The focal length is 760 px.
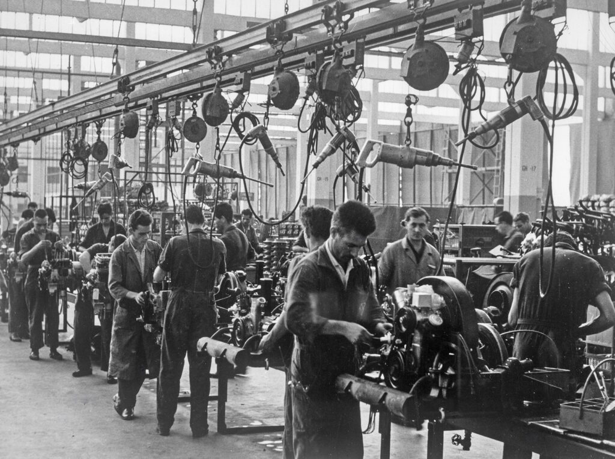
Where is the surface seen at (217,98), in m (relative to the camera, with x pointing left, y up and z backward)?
(0.59, 0.86, -4.97)

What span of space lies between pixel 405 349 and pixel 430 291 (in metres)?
0.25

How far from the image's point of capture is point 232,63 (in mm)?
4941

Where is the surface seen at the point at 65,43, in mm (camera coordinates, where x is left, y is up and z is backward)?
(5506, 4234, -17234)

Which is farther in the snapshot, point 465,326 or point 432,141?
point 432,141

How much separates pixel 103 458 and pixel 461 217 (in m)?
11.2

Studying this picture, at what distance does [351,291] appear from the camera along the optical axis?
10.8 feet

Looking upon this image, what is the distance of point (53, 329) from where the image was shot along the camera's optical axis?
882 cm

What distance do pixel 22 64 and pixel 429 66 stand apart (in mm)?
19789

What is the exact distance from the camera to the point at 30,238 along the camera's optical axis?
917cm

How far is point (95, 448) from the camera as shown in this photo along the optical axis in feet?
17.1

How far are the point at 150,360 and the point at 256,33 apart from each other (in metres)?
2.91

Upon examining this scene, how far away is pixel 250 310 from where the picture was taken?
4.49 meters

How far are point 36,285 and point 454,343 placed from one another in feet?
22.9

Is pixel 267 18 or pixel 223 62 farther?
pixel 267 18

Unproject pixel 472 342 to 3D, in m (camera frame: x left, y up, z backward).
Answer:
(-0.65, -0.44, -2.97)

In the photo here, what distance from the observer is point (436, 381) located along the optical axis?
9.52ft

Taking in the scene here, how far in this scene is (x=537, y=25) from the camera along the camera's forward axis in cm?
298

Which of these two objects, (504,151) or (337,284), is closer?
(337,284)

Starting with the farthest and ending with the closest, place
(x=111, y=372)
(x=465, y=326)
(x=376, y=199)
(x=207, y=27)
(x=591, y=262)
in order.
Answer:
(x=376, y=199), (x=207, y=27), (x=111, y=372), (x=591, y=262), (x=465, y=326)

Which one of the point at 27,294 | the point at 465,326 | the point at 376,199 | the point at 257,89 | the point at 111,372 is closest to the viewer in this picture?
the point at 465,326

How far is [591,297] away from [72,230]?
7.32m

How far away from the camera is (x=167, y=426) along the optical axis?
5570 millimetres
